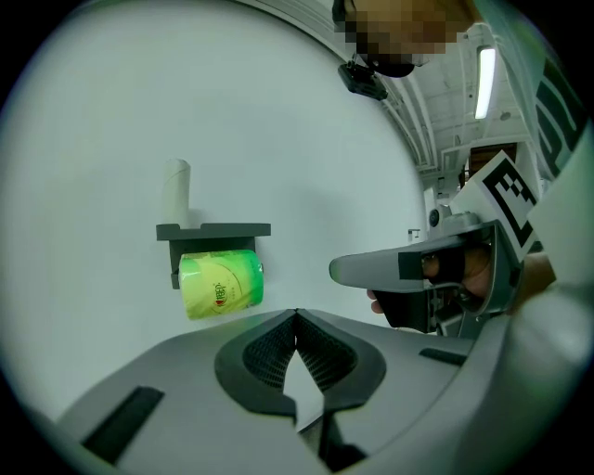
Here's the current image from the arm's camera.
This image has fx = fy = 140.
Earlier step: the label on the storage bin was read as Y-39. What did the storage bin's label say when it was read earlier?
Y-39
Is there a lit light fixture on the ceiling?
Yes, there is.
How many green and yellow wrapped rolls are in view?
There is one green and yellow wrapped roll.
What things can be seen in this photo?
A green and yellow wrapped roll, a pale tube, a dark grey holder, a white wall, gripper jaws, a second hand-held device, a black-and-white square marker and part of a person.
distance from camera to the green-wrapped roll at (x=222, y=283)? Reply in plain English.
0.15 m.
